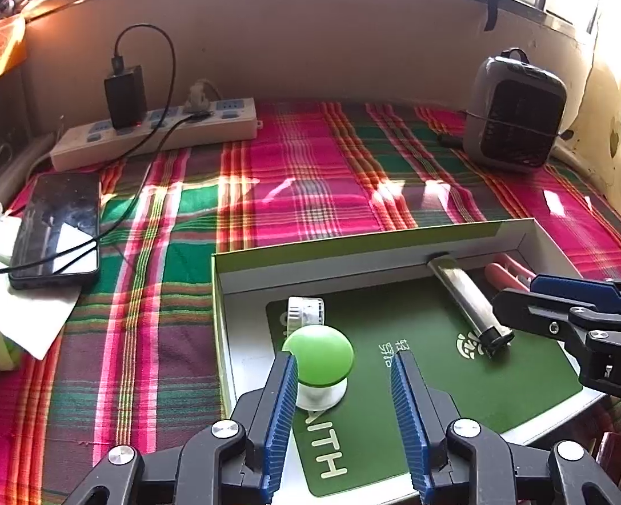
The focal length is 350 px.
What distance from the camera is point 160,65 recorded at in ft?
1.358

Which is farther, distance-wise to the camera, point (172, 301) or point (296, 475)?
point (172, 301)

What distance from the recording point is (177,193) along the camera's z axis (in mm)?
301

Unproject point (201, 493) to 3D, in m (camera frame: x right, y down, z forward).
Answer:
(-0.023, 0.047, 0.055)

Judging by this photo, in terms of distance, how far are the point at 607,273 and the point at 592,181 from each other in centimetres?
24.5

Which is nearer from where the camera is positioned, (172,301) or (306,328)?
(306,328)

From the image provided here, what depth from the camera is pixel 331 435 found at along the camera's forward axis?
157 millimetres

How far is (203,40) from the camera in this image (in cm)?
40.4

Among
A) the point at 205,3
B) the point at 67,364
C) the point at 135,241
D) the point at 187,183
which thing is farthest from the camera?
the point at 205,3

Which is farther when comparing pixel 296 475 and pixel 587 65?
pixel 587 65

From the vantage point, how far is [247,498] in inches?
2.54

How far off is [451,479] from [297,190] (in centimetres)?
26.9

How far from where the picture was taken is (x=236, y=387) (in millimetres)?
174

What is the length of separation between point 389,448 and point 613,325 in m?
0.119

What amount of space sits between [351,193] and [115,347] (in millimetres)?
225

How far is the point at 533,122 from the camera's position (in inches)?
12.64

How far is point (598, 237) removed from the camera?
0.297 m

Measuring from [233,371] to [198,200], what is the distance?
0.542ft

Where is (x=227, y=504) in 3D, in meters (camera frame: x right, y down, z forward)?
(-0.019, 0.054, 0.060)

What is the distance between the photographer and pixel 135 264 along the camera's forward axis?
0.236 metres

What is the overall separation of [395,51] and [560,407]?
48.4cm

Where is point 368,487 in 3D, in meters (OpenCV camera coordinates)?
(0.025, 0.110, 0.137)

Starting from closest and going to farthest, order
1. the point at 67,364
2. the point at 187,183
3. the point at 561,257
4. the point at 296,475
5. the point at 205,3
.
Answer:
the point at 296,475, the point at 67,364, the point at 561,257, the point at 187,183, the point at 205,3
